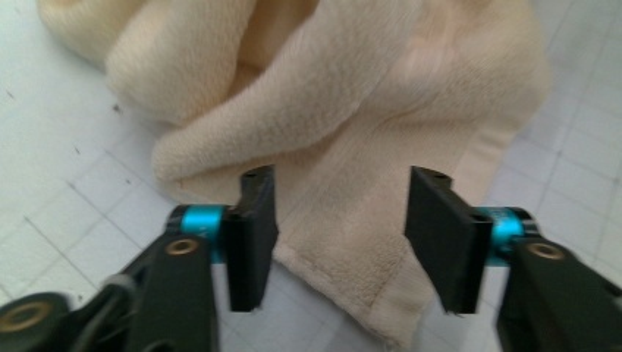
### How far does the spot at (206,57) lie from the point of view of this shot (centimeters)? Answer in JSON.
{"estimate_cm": 11.4}

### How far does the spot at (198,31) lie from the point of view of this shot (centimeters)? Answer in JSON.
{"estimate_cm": 10.9}

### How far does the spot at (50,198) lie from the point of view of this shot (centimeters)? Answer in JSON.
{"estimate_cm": 13.2}

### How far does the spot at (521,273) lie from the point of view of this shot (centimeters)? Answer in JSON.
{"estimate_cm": 6.2}

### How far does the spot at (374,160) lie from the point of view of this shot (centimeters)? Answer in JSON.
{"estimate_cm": 14.0}

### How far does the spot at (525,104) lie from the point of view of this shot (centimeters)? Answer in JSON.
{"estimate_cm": 14.3}

